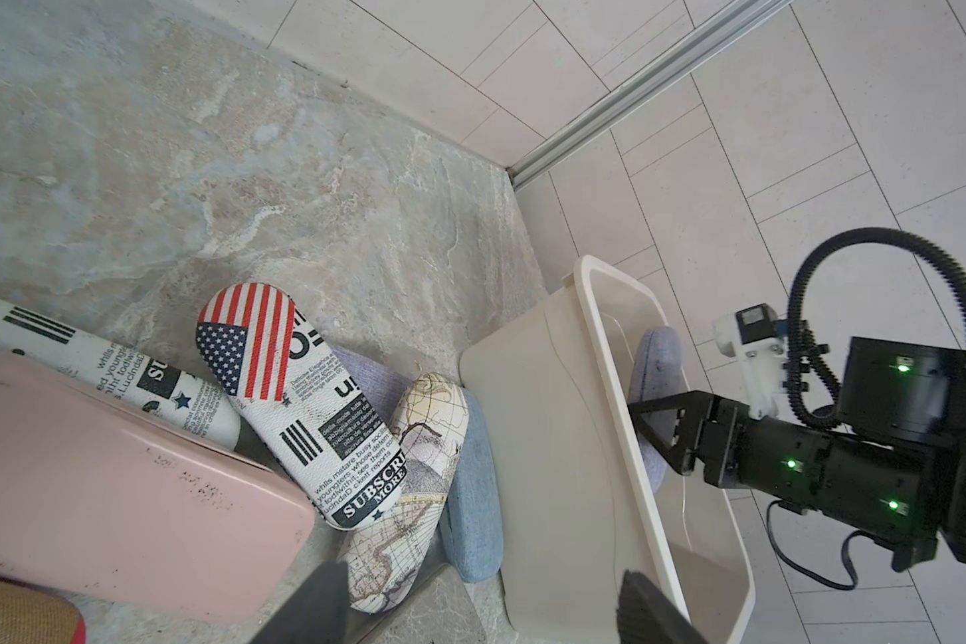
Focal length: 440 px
Operator: What's the distance from the claw tips to the pink case at pixel [34, 483]?
Robot: The fingertips are 19.8 centimeters from the pink case at pixel [34, 483].
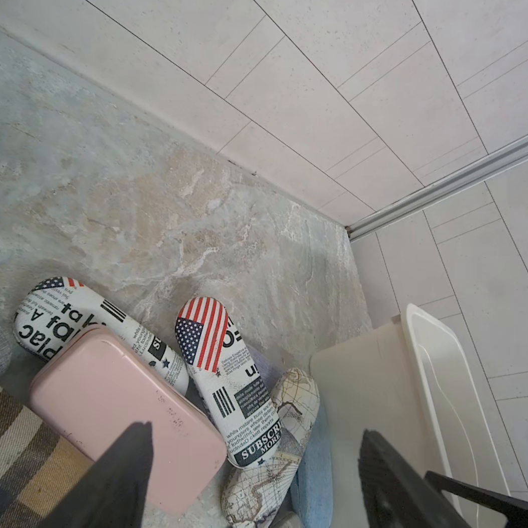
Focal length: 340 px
Operator: What's the distance from the claw tips to the pink case at pixel [97, 391]?
Robot: The fingertips are 19.7 centimeters from the pink case at pixel [97, 391].
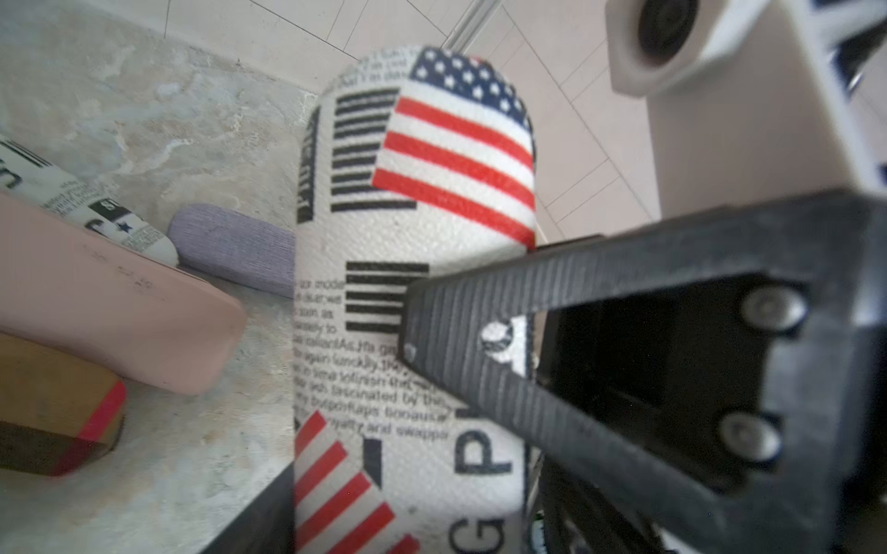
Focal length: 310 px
Operator: What's the distance from the claw tips to the pink case at pixel [94, 301]?
Robot: The fingertips are 24.1 centimeters from the pink case at pixel [94, 301].
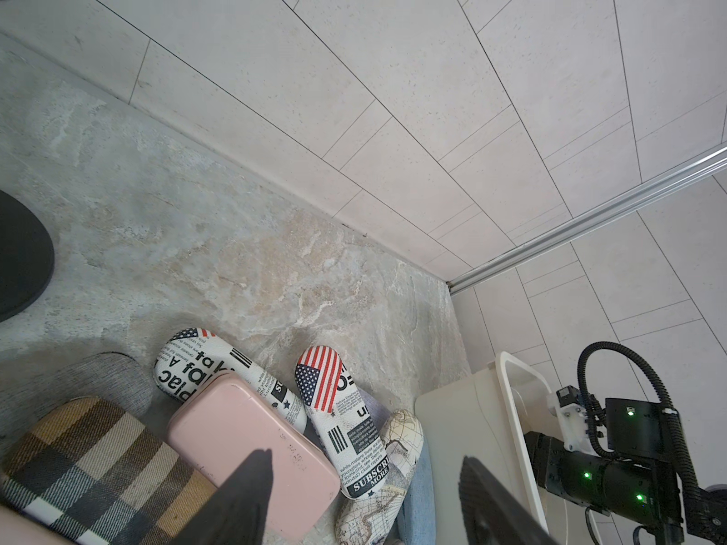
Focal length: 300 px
Operator: What's the distance from the claw tips to the plaid case at pixel [92, 475]?
Robot: The fingertips are 19.3 centimeters from the plaid case at pixel [92, 475].
